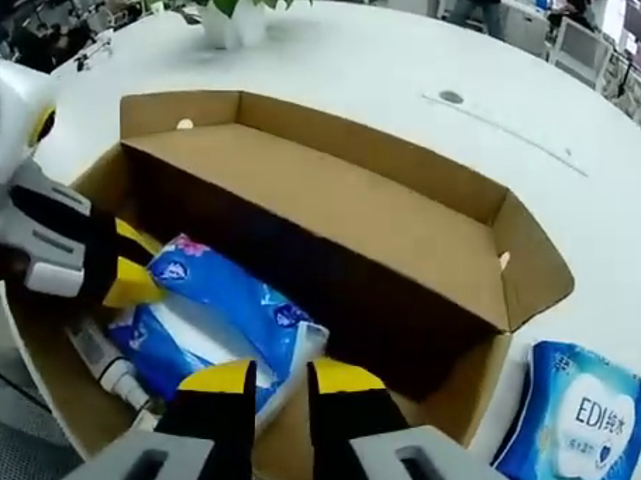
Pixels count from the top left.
[request] How far away from the viewer does pixel <448, 161> sit?
A: 23.6 cm
B: 46.7 cm
C: 92.4 cm
[reply] A
[request] Is pixel <137, 422> at less than 20 cm from the camera?
A: Yes
B: No
[reply] A
[request] Would you say pixel <61, 318> sits under 30 cm away from the camera?
A: Yes
B: No
[reply] A
